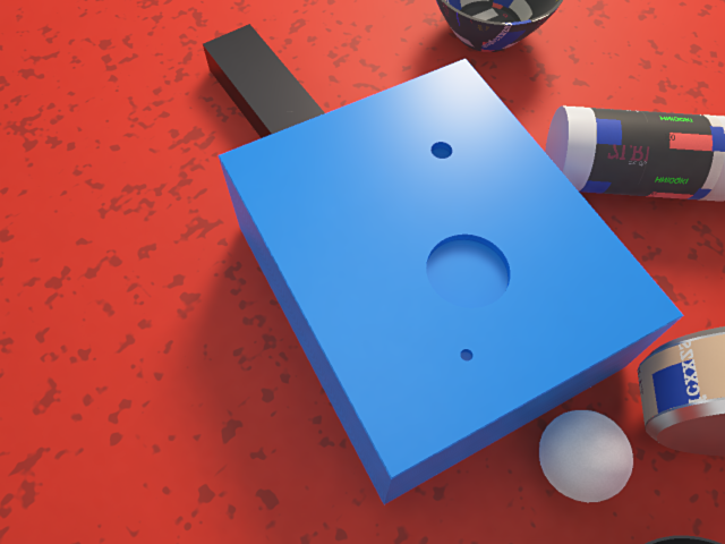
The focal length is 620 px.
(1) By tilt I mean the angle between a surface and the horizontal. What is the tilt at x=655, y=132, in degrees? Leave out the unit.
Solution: 10
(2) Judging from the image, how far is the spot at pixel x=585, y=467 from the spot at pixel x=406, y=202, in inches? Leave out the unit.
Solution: 5.5
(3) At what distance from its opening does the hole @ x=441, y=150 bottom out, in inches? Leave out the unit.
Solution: 0.2
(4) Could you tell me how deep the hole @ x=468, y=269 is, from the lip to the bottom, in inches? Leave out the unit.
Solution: 0.2
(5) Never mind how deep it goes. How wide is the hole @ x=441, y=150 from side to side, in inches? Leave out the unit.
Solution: 0.4
